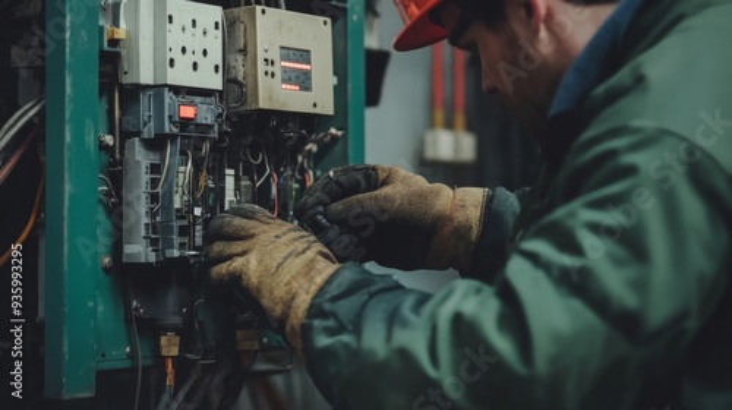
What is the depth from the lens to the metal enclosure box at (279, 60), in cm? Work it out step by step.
Edge pixels: (279, 8), (279, 111)
Real size across the view: about 20.7 cm
Size in the image = 111 - 8 = 103 px
Focal length: about 1070 px
Distance from the camera = focal length * real size / size in the image = 1070 * 20.7 / 103 = 215.0 cm
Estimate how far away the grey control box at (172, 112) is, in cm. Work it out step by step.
Edge pixels: (122, 112), (224, 112)
Real size across the view: about 19.2 cm
Size in the image = 224 - 122 = 102 px
Distance from the camera = focal length * real size / size in the image = 1070 * 19.2 / 102 = 201.4 cm
